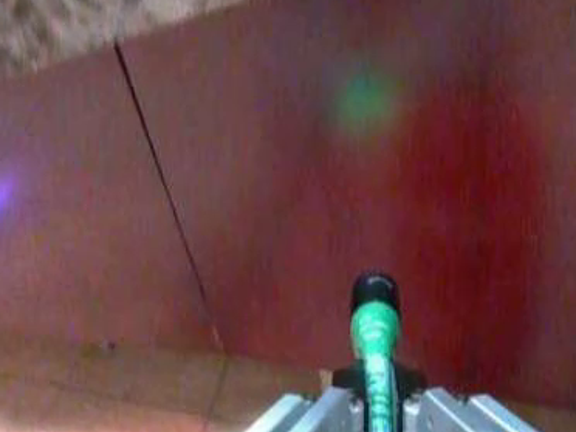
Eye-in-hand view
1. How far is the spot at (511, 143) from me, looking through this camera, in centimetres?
about 38.1 cm
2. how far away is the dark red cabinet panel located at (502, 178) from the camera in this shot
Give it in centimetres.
about 39.9 cm
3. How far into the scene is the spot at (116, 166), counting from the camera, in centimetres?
about 55.0 cm
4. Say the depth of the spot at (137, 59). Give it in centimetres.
about 46.9 cm
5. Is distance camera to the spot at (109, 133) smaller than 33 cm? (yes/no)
no
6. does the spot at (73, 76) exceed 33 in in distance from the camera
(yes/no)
no
